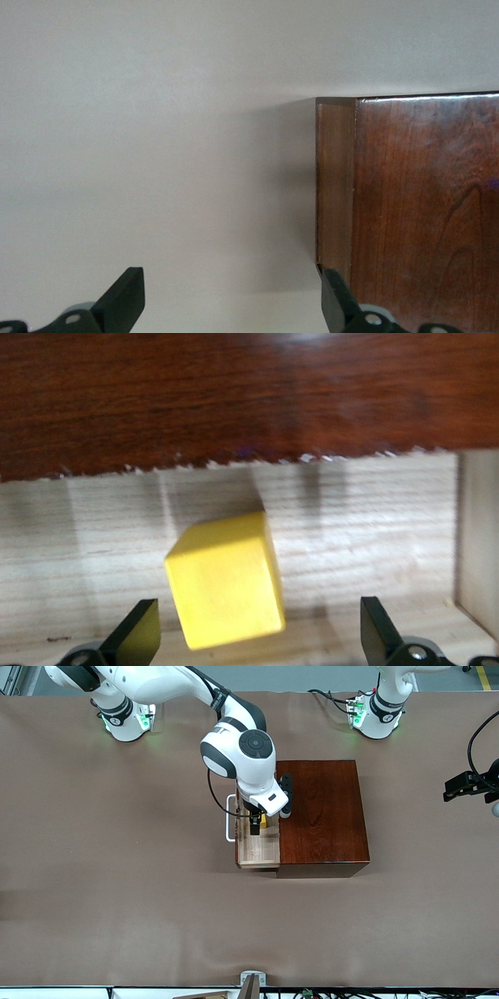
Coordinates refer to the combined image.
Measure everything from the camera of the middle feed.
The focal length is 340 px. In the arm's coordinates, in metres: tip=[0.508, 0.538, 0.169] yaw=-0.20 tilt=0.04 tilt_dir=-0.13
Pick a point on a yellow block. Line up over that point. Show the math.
Yellow block: at (226, 579)
Where the gripper would land: (260, 603)
Error right in the picture ~ -0.016 m
Error up in the picture ~ 0.012 m
Picture right, in the arm's axes = (cos(yaw), sin(yaw)) = (cos(-0.20), sin(-0.20)) = (0.980, -0.199)
Picture up, in the arm's axes = (-sin(yaw), cos(yaw)) = (0.199, 0.980)
Move = error right * picture right + error up * picture up = -0.016 * (0.980, -0.199) + 0.012 * (0.199, 0.980) = (-0.013, 0.015) m
Goal = tip + move = (0.508, 0.538) + (-0.013, 0.015) = (0.495, 0.553) m
Distance to move = sqrt((-0.013)**2 + 0.015**2) = 0.01985 m
Lined up already (within 0.02 m)? 0.01985 < 0.02, so yes
